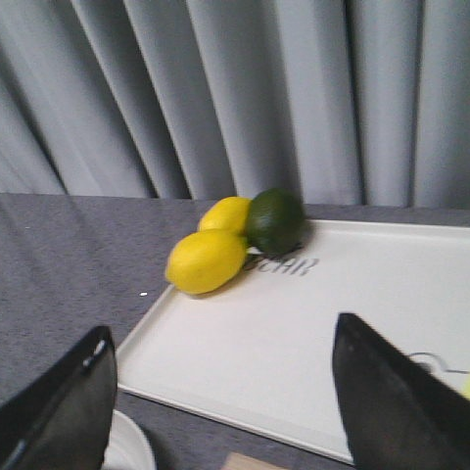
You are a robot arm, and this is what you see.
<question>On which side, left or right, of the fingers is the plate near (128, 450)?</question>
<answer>left</answer>
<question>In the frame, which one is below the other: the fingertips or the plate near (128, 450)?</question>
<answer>the plate near (128, 450)</answer>
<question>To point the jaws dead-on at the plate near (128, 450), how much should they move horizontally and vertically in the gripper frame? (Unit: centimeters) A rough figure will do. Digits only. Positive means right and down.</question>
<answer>-7, 22</answer>
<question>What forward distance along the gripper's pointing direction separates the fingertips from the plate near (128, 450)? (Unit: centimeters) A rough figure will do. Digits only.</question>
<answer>19</answer>
